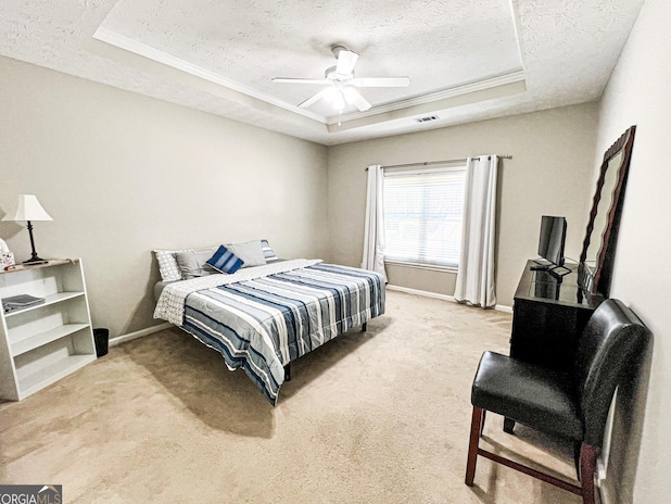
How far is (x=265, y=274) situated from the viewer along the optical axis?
3319 millimetres

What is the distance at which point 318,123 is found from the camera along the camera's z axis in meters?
4.29

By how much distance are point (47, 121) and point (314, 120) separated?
287 centimetres

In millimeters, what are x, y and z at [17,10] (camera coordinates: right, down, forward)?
(-1898, -1444, 1726)

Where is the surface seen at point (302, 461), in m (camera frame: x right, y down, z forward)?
(-0.18, 1.15, 1.63)

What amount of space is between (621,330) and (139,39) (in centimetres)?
351

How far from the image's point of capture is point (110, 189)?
9.41 ft

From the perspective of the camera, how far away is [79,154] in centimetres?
265

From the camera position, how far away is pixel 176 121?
3.29 metres

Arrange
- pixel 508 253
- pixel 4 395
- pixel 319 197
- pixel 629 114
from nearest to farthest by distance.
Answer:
1. pixel 629 114
2. pixel 4 395
3. pixel 508 253
4. pixel 319 197

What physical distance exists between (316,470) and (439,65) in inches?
131

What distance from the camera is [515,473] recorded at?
1568mm

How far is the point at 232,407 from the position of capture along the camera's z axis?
2.04m

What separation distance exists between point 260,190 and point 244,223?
0.54 meters

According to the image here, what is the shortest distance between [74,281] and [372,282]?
2784 millimetres

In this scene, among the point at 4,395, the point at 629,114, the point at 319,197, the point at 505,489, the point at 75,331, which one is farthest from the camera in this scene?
the point at 319,197

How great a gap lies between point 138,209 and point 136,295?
0.93 m

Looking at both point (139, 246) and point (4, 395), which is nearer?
point (4, 395)

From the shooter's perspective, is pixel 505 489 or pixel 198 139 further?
pixel 198 139

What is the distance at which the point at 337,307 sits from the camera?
8.81 feet

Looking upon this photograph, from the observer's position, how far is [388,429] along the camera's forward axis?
6.12 feet

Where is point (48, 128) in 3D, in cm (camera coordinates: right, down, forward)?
(-244, -105, 246)

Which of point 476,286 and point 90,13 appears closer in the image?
point 90,13
